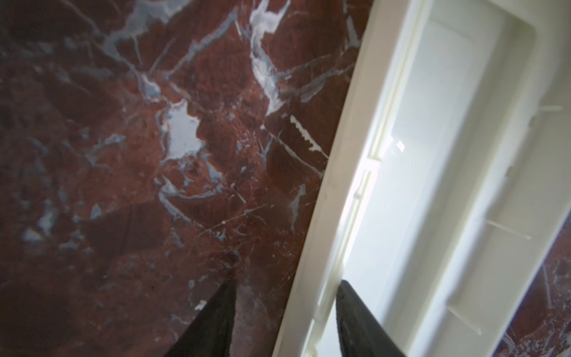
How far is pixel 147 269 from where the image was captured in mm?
91

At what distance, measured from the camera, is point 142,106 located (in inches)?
2.98

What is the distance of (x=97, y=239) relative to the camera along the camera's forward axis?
8.4 centimetres

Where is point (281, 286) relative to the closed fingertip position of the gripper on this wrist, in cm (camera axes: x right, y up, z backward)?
(-0.2, -0.2, -0.9)

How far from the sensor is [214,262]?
0.312 feet

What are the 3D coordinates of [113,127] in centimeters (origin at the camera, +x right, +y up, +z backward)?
(-6.5, 1.8, -7.6)

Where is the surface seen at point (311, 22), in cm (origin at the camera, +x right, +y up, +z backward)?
(1.1, 5.7, -7.8)

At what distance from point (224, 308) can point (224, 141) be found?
0.209ft

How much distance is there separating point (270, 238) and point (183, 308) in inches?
2.10

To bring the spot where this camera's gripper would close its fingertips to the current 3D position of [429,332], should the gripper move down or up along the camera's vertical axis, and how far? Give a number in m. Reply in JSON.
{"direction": "down", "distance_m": 0.037}

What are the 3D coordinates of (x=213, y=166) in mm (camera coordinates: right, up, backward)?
(-30, 4, -85)

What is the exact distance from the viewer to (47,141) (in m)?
0.073

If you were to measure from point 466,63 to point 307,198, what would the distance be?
92mm

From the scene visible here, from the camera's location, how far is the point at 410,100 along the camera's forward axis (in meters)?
0.091

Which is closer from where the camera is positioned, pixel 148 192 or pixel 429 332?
pixel 148 192

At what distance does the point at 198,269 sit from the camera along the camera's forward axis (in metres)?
0.095

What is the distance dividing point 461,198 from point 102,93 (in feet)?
0.536

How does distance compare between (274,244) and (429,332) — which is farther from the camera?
(429,332)

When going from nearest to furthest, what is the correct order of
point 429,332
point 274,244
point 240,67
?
point 240,67 < point 274,244 < point 429,332

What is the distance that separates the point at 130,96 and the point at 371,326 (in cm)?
11.3

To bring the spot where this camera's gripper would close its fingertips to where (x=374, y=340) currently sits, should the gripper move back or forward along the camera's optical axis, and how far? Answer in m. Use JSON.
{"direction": "back", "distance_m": 0.035}

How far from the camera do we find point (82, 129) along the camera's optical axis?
7.4 cm

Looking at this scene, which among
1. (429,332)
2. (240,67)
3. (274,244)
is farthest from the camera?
(429,332)

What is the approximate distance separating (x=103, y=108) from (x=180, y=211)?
0.046m

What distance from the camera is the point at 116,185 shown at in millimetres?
81

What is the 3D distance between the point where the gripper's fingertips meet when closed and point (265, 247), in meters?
0.021

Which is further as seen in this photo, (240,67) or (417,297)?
(417,297)
